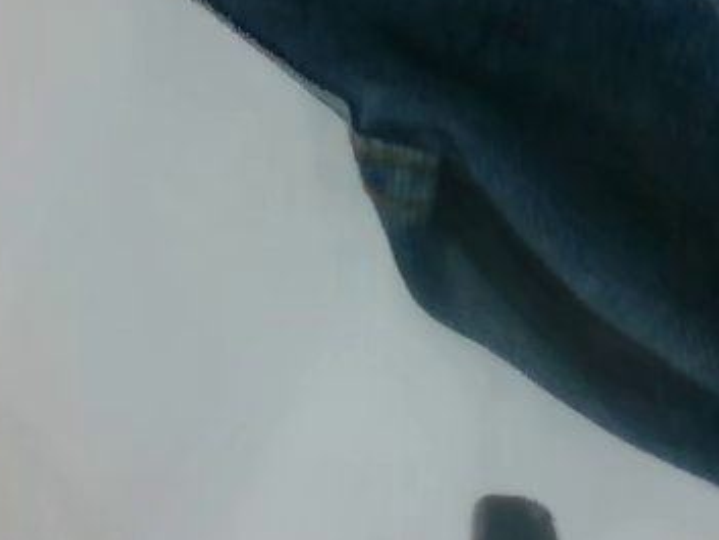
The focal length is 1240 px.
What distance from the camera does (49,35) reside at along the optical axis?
0.30 meters

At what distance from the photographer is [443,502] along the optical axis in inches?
10.00

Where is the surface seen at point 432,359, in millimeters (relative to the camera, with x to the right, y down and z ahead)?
(15, 18, 251)

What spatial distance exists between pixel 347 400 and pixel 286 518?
0.112 feet

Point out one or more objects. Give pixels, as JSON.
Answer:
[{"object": "denim", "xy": [660, 155]}]

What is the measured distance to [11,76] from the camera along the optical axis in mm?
307

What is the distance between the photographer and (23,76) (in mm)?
305

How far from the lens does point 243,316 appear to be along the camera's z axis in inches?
11.00

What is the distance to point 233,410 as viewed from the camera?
28.5 centimetres

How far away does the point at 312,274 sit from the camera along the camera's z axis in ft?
0.87

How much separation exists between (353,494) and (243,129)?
8.3 centimetres

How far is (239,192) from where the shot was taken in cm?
27.5

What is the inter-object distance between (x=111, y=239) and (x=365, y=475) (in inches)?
3.44

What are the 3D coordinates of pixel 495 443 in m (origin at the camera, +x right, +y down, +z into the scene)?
(0.027, 0.034, 0.245)
